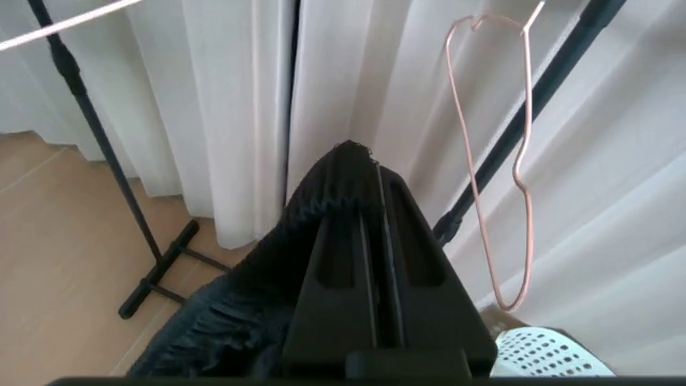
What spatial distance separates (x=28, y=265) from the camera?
1.07 meters

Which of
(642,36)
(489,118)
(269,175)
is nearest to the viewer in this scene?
(642,36)

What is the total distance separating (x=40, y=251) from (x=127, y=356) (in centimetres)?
46.6

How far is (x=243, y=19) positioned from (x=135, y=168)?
0.78 meters

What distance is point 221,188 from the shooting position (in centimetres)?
103.9

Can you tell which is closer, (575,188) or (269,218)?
(575,188)

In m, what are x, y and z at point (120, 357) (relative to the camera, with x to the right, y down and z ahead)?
(-0.638, 0.470, 0.982)

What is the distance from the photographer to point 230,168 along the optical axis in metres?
0.94

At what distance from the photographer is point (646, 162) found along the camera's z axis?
51.0 centimetres

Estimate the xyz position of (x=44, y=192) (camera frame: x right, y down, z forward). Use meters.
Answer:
(-1.065, -0.008, 1.216)

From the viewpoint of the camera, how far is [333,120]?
0.70 metres

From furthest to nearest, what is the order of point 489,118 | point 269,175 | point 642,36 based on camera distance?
point 269,175 → point 489,118 → point 642,36

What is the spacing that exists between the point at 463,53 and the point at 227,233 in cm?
95.6

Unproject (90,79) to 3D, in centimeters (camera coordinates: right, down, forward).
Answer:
(-61.3, -28.0, 82.8)

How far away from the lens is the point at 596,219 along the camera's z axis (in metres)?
0.63

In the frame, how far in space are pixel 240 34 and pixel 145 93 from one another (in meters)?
0.41

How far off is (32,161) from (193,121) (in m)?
0.89

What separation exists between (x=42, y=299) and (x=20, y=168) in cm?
55.2

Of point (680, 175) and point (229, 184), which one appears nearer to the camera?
point (680, 175)

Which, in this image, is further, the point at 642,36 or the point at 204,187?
the point at 204,187

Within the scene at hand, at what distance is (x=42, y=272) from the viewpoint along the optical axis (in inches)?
41.85

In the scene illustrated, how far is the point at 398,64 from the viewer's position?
1.782ft

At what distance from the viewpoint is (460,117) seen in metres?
0.57
